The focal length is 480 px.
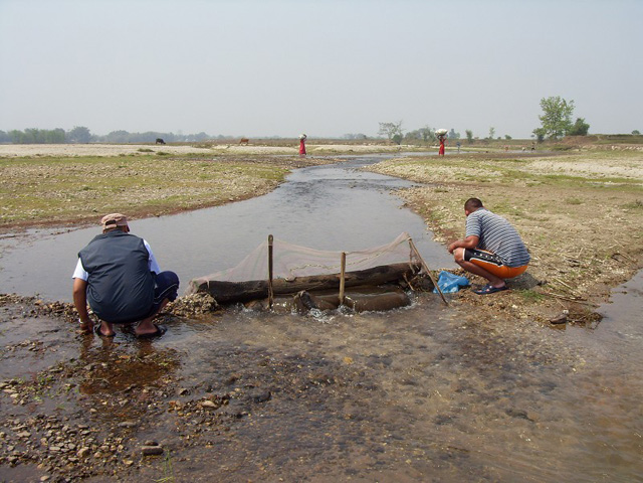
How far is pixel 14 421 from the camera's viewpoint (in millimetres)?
4855

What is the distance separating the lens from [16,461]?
166 inches

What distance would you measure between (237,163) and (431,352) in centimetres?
3861

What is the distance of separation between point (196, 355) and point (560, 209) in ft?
50.2

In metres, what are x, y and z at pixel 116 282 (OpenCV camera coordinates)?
(-2.80, 0.55, 6.54)

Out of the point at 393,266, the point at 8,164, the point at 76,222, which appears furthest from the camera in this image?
the point at 8,164

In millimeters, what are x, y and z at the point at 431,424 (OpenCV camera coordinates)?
(1144, 1896, 4988)

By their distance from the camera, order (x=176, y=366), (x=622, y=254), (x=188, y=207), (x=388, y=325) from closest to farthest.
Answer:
(x=176, y=366)
(x=388, y=325)
(x=622, y=254)
(x=188, y=207)

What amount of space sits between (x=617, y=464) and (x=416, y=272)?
17.6 feet

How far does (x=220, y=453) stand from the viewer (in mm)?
4438

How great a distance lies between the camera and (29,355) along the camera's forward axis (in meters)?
6.42

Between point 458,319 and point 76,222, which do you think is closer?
point 458,319

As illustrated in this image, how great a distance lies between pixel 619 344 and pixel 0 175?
1171 inches

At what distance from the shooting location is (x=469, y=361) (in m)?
6.47

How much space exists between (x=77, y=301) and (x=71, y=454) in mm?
2877

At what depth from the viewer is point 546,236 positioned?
13.0 m

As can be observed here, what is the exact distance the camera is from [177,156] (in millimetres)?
52688

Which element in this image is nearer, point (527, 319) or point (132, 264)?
point (132, 264)

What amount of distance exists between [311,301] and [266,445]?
387cm

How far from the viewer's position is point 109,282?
6531 millimetres

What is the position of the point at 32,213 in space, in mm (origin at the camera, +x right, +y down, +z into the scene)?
(-10199, -976, 16938)

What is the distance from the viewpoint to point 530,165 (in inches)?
1556

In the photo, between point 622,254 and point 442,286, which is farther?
point 622,254
